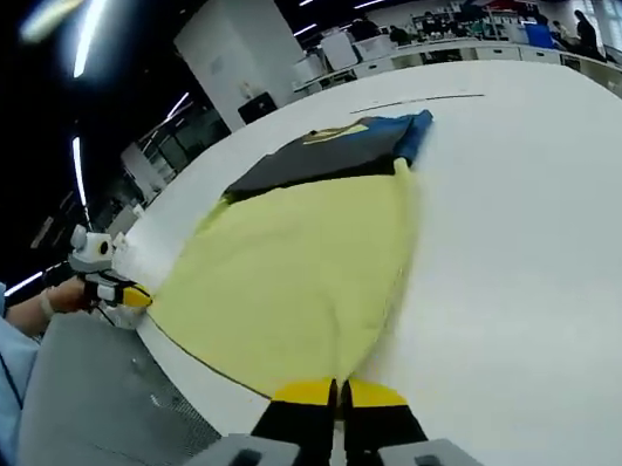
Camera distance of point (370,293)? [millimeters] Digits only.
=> 149
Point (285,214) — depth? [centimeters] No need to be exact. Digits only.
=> 28
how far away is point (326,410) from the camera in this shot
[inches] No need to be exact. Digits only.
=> 3
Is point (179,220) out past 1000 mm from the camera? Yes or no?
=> no
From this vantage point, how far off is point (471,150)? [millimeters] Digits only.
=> 215
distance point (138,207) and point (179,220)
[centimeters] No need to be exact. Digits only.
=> 109
